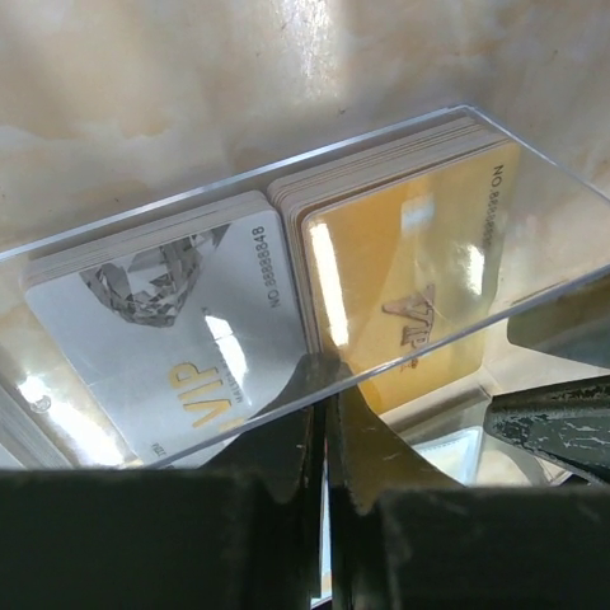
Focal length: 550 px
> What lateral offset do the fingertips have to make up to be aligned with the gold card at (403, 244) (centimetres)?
right: 1.8 centimeters
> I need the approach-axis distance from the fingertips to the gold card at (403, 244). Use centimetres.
1.1 centimeters
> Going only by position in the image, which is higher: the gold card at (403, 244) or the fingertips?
the gold card at (403, 244)
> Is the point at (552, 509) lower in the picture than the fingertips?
yes
